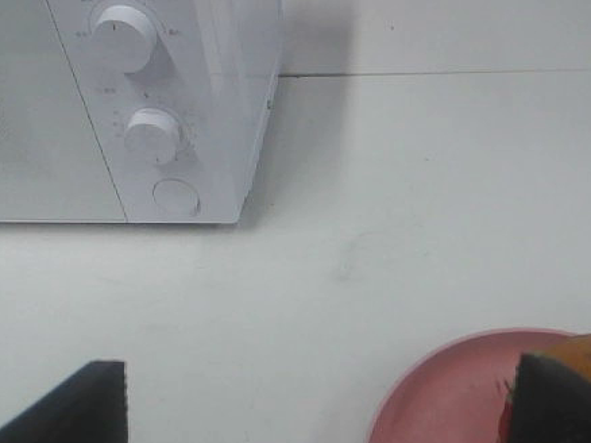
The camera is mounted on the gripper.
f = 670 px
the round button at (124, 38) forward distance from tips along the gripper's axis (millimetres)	328
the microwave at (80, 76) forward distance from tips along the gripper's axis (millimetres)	364
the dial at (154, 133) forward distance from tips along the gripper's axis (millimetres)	356
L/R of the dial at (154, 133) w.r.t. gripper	left
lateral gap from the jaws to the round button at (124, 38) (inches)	4 to the left
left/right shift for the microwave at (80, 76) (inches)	6 to the left
